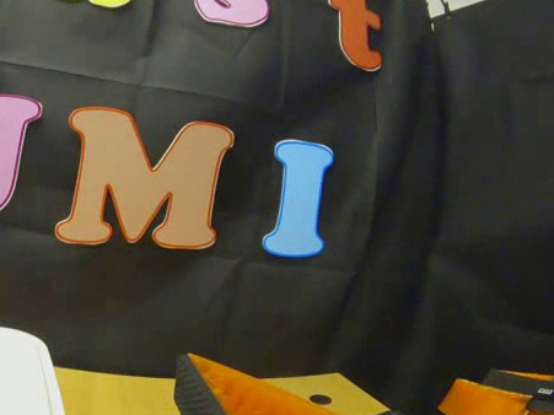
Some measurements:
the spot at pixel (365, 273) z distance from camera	86 cm
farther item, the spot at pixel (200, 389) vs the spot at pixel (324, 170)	The spot at pixel (324, 170)
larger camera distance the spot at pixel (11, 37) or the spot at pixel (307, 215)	The spot at pixel (307, 215)
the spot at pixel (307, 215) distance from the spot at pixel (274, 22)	50 cm
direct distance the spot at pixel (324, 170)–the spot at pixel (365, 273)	27 cm
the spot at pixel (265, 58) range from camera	82 cm
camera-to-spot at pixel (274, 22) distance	83 cm
